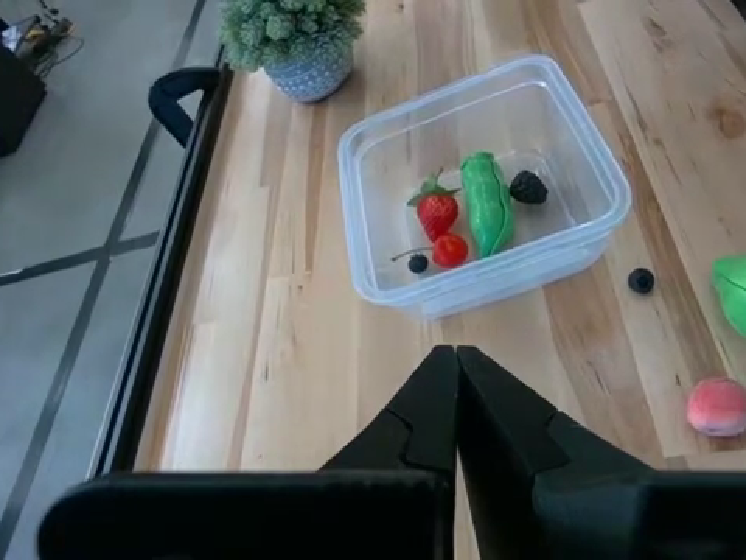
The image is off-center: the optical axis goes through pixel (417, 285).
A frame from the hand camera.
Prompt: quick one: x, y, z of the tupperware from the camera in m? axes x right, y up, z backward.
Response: 0.048, 0.076, -0.363

